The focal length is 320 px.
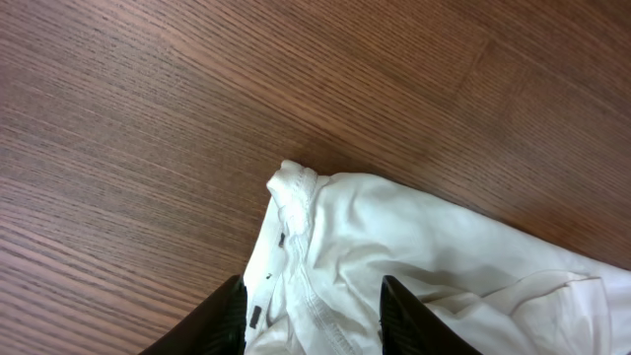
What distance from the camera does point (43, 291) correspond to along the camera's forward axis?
183 millimetres

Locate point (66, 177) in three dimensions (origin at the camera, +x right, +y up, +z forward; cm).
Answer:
(-13.6, 0.0, 17.3)

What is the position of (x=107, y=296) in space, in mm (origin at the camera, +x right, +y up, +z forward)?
(-124, -70, 189)

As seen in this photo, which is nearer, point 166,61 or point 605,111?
point 166,61

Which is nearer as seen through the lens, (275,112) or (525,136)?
(275,112)

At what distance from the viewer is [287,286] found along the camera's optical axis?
0.190 meters

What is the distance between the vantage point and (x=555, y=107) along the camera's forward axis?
207 millimetres

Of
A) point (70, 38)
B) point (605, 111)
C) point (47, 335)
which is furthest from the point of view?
point (605, 111)

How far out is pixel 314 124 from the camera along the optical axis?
187mm

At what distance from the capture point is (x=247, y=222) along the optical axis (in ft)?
0.632

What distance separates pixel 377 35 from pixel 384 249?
12.7 centimetres

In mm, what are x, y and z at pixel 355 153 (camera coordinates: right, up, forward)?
(24, 15, 194)

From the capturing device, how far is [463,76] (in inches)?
7.64

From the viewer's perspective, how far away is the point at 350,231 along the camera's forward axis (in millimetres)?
191

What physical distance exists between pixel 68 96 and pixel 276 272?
0.147 meters

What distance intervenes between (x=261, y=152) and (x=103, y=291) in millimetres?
126

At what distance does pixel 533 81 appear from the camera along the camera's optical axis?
20.1 centimetres

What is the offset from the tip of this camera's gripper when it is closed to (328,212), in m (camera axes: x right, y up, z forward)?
(0.009, 0.014, 0.092)

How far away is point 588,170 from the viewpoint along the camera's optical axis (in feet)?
0.723

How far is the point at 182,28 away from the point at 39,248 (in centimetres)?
14.6

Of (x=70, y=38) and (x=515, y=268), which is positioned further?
(x=515, y=268)

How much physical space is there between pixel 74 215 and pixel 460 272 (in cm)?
24.0

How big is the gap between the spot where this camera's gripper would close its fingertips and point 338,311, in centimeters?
10.6

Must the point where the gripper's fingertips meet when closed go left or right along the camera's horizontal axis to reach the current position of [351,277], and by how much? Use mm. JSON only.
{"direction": "right", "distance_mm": 22}

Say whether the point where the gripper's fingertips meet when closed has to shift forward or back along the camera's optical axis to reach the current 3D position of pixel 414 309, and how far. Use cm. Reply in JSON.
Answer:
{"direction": "back", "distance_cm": 2.4}

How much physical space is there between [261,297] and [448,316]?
0.119m

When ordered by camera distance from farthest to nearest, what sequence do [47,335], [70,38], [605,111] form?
[605,111]
[47,335]
[70,38]
